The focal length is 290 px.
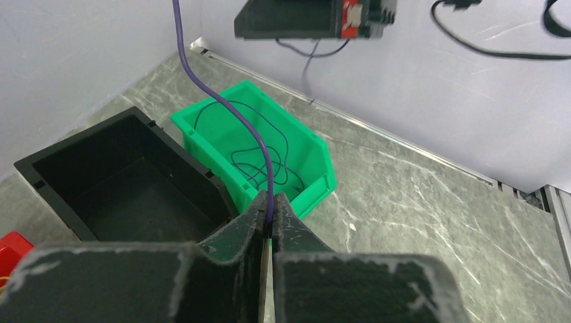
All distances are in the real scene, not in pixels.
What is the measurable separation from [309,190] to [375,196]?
12.7 cm

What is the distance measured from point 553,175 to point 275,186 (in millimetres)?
496

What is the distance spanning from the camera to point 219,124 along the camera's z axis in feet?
1.29

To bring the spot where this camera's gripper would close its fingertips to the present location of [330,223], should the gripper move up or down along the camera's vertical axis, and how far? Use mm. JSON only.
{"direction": "down", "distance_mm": 61}

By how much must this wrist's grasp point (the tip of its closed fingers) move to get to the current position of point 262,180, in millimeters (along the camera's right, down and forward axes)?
(-24, 6, 240)

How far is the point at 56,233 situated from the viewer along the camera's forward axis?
0.976ft

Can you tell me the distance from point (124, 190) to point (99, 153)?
0.05 meters

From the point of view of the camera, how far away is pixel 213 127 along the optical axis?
38.4 centimetres

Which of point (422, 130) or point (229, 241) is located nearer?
point (229, 241)

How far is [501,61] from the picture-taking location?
412 millimetres

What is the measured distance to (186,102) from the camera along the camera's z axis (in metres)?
0.45

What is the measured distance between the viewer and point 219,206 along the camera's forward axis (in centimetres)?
30.4

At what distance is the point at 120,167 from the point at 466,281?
1.499ft

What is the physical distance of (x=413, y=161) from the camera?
483 millimetres

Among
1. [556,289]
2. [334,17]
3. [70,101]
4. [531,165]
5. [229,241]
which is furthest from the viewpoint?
[531,165]

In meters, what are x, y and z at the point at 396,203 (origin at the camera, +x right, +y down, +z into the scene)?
(0.163, 0.058, 0.421)

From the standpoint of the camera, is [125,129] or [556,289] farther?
[556,289]

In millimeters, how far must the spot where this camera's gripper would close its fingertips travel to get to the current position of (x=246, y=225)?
53

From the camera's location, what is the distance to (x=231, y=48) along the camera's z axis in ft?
1.84

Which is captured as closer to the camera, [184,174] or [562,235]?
[184,174]

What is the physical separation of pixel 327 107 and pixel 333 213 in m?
0.22

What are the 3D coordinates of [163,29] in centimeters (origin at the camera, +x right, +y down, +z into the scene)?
(-19.4, -21.3, 46.0)

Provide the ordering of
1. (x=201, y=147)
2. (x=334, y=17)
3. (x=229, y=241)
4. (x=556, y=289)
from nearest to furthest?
(x=229, y=241), (x=334, y=17), (x=201, y=147), (x=556, y=289)

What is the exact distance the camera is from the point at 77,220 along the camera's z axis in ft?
0.77

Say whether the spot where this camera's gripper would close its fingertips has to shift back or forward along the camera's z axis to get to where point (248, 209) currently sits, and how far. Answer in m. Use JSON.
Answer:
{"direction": "back", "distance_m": 0.033}

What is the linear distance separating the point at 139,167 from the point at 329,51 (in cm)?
35.2

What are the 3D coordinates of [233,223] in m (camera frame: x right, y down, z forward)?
(-0.018, 0.021, 0.100)
